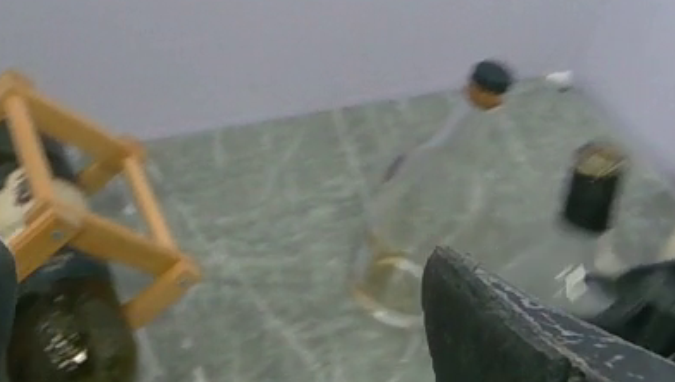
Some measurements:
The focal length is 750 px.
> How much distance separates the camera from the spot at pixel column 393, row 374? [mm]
639 millimeters.
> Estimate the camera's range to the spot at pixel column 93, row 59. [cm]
67.8 centimeters.
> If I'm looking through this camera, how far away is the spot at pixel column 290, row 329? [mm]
645 millimeters.
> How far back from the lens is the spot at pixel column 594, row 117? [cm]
98.5 centimeters.
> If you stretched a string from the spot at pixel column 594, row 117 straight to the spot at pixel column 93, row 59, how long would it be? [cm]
63.4 centimeters.
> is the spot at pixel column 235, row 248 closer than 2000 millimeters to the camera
Yes.
